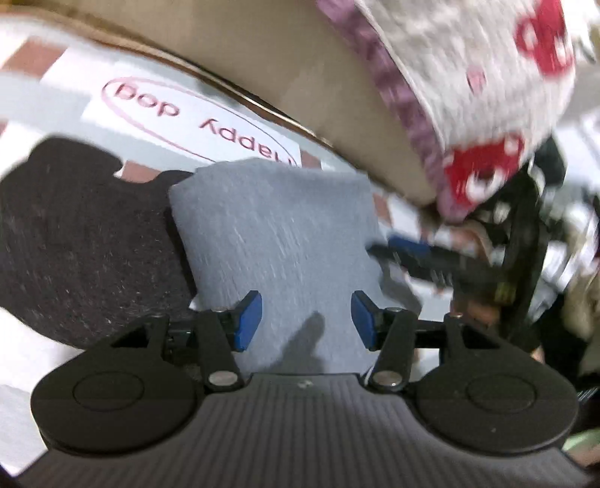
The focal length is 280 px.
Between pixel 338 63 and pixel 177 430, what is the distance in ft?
1.404

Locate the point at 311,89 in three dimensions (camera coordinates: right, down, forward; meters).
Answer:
(0.012, -0.232, 0.384)

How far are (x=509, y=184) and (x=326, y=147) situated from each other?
22.01 inches

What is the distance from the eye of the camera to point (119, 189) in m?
0.197

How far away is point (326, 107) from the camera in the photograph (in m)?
0.414

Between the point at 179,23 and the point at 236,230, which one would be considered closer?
the point at 236,230

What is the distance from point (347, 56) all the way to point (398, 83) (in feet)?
0.283

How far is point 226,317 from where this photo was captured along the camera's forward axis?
10.3 cm

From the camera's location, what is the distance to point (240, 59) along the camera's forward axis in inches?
12.82

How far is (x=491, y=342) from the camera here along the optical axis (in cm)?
7.2

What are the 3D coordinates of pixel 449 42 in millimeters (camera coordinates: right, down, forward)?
(211, -290, 290)

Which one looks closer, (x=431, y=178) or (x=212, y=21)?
(x=212, y=21)

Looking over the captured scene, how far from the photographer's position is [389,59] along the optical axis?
326mm

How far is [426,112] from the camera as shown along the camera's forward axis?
38.4cm

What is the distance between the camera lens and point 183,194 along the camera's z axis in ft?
0.625

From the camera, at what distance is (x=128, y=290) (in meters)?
0.176

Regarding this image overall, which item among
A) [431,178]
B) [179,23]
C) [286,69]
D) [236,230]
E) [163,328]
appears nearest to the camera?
[163,328]

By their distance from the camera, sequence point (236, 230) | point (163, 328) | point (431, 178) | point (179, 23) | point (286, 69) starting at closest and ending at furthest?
point (163, 328) < point (236, 230) < point (179, 23) < point (286, 69) < point (431, 178)

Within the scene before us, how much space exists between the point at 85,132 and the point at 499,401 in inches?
12.35

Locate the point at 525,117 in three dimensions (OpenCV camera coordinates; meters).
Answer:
(0.473, -0.266, 0.414)

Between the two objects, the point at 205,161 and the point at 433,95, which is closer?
the point at 205,161

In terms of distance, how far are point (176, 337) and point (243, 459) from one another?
6.0 centimetres
